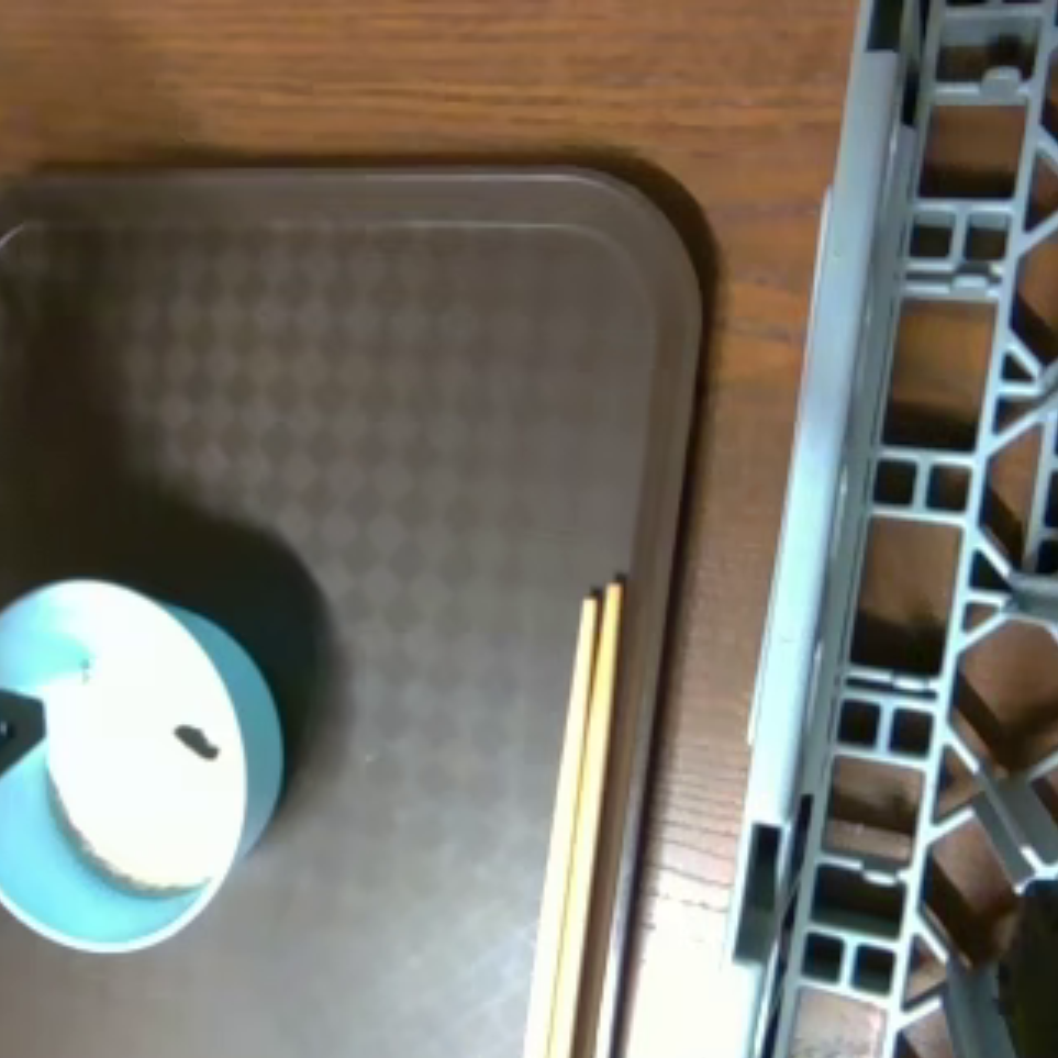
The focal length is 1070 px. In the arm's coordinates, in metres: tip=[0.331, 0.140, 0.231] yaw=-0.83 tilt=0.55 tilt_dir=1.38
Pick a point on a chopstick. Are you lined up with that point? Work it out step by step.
Chopstick: at (591, 697)
Where the gripper would land: (742, 710)
Gap right in the picture ≈ -0.045 m
Gap up in the picture ≈ 0.003 m
Picture right, in the arm's axes = (cos(yaw), sin(yaw)) = (cos(-0.83), sin(-0.83)) = (0.675, -0.738)
Picture up, in the arm's axes = (-sin(yaw), cos(yaw)) = (0.738, 0.675)
Move = gap right · picture right + gap up · picture up = -0.045 · (0.675, -0.738) + 0.003 · (0.738, 0.675) = (-0.028, 0.035) m
Goal = tip + move = (0.331, 0.140) + (-0.028, 0.035) = (0.303, 0.175) m
Distance to move = √((-0.028)² + 0.035²) = 0.045 m
Lined up (within 0.02 m)? 0.045 ≥ 0.02, so no
